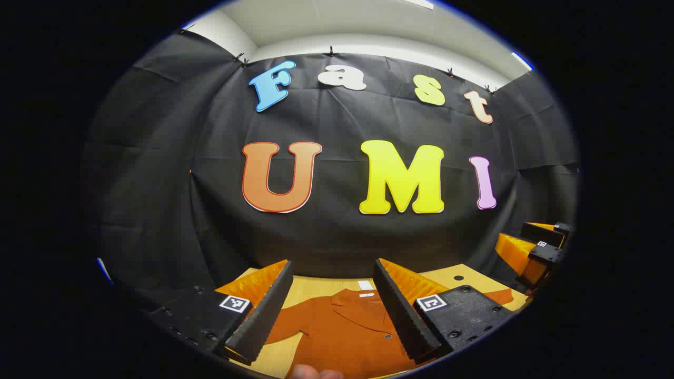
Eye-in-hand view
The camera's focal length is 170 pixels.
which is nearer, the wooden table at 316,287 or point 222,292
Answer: Point 222,292
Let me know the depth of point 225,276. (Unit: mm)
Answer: 558 millimetres
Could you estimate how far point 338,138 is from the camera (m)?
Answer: 0.57 metres
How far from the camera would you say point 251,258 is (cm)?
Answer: 59 centimetres
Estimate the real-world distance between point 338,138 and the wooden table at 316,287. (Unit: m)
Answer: 0.63 metres
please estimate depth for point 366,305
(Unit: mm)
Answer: 420 millimetres
